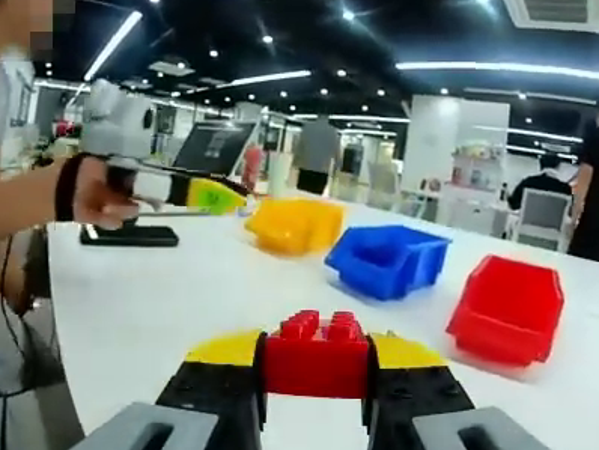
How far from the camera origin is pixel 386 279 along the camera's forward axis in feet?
1.29

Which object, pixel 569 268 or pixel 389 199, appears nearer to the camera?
pixel 569 268

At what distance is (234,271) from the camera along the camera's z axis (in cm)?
44.2

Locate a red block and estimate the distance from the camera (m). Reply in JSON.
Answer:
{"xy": [316, 354], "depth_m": 0.099}

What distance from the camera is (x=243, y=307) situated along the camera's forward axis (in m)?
0.34

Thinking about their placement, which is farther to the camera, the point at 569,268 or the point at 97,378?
the point at 569,268

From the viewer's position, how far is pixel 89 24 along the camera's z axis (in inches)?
133.82

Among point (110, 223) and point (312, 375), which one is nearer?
point (312, 375)

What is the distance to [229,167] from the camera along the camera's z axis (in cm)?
78.4

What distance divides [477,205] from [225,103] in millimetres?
4354

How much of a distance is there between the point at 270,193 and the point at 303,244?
22.75 inches

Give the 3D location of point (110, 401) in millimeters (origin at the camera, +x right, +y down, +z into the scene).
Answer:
(-128, 125, 164)

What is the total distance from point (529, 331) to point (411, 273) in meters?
0.19

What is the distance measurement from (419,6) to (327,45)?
1649 mm

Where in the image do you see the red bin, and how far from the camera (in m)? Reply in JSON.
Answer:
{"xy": [506, 312], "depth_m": 0.361}

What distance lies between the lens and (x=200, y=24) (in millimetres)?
3596

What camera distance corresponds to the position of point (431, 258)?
44.4cm

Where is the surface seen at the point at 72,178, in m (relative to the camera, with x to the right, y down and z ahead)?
(-0.230, -0.039, 0.259)

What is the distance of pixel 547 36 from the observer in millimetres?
2112
